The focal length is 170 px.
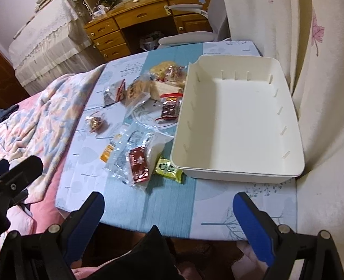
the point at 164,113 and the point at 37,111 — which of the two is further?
the point at 37,111

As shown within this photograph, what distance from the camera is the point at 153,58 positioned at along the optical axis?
604 mm

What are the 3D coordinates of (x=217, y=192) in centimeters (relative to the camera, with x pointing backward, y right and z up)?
(-32.4, 9.4, -10.6)

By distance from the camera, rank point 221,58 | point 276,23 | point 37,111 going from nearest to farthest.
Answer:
point 276,23
point 221,58
point 37,111

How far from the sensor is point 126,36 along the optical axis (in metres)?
1.331

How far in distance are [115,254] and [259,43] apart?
4.496 feet

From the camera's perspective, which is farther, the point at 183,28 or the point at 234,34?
the point at 183,28

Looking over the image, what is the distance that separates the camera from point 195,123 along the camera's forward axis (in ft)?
1.344

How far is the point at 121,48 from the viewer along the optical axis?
1.401m

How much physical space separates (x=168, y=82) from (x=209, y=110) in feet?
0.486

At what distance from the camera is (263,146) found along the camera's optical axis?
338mm

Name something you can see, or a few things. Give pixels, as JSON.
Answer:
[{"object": "white tray", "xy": [237, 171]}, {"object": "yellow-green packet", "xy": [169, 166]}]

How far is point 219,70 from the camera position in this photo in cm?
43.2

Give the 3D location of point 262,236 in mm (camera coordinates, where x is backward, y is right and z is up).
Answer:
(-68, 48, -50)

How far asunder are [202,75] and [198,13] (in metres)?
0.985

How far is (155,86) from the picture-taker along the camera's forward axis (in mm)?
475

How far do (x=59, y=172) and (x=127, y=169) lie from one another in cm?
51.9

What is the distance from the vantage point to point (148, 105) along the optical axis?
0.484 meters
